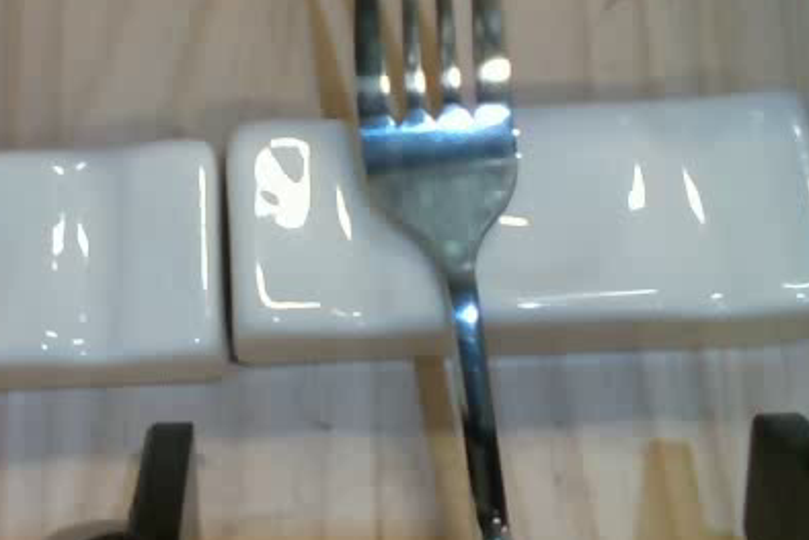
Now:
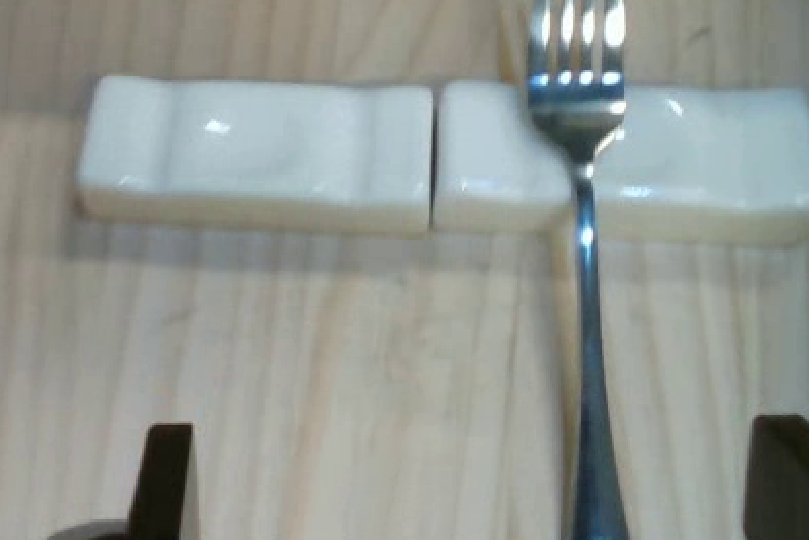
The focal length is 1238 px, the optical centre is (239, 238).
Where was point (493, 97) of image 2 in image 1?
[311, 148]
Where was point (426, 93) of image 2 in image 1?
[202, 152]
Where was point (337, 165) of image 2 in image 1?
[68, 294]
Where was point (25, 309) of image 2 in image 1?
out of view
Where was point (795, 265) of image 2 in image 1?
[796, 366]
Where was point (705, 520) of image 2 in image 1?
out of view
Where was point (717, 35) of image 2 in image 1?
out of view
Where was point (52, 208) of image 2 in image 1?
out of view
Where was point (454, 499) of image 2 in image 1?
out of view
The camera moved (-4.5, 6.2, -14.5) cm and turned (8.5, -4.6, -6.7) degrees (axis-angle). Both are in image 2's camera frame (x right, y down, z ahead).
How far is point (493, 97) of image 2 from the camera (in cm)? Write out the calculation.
Match in image 1: (311, 148)
Lens distortion: small
With the camera's turn undone = (311, 148) rotated by (-8.5, 4.6, 6.7) degrees = (411, 347)
Parallax in y = 347 - 97 = 250 px
Pixels from centre = 347 - 238 = 109 px
Depth = (focal length * move down - pixels from centre * move ahead) / parallax = (1238 * 6.2 - 109 * (-14.5)) / 250 = (7675.6 - (-1580.5)) / 250 = 9256.1 / 250 = 37.0 cm
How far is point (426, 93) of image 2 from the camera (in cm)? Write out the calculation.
Match in image 1: (202, 152)
Lens distortion: small
With the camera's turn undone = (202, 152) rotated by (-8.5, 4.6, 6.7) degrees = (301, 338)
Parallax in y = 338 - 93 = 245 px
Pixels from centre = 338 - 238 = 100 px
Depth = (focal length * move down - pixels from centre * move ahead) / parallax = (1238 * 6.2 - 100 * (-14.5)) / 245 = (7675.6 - (-1450)) / 245 = 9125.6 / 245 = 37.2 cm
